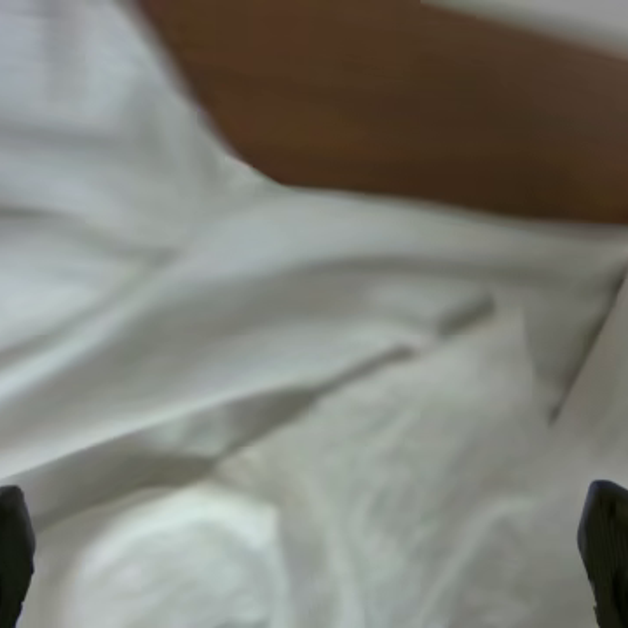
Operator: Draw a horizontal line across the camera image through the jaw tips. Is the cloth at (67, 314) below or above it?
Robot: above
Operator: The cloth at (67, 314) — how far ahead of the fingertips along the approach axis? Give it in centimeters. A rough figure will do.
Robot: 10
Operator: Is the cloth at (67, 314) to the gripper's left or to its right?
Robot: left
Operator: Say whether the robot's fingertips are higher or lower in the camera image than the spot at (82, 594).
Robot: higher
